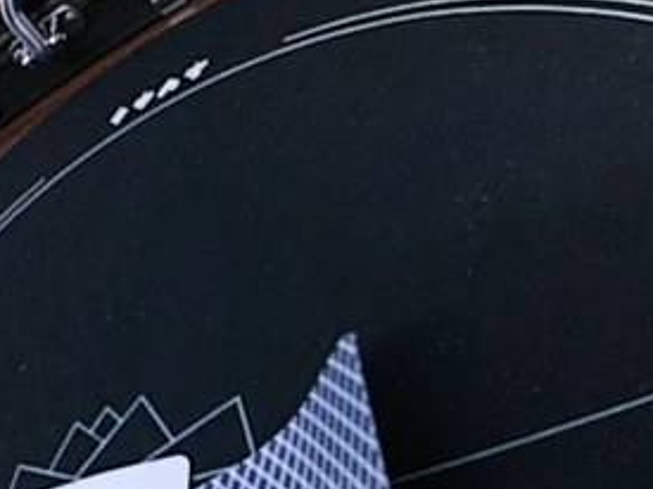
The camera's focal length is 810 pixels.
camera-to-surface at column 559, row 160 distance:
15.3 centimetres.
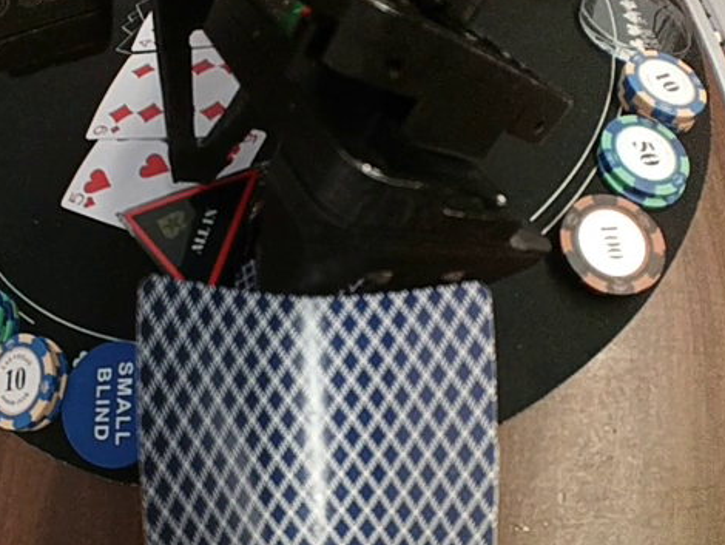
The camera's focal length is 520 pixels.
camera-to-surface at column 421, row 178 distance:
8.1 centimetres.
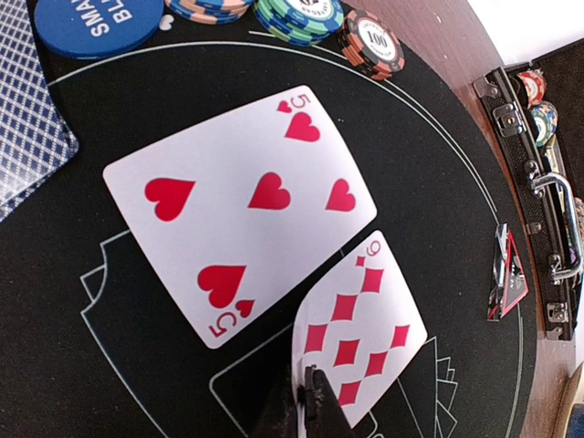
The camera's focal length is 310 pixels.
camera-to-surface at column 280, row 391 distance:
7.6 centimetres.
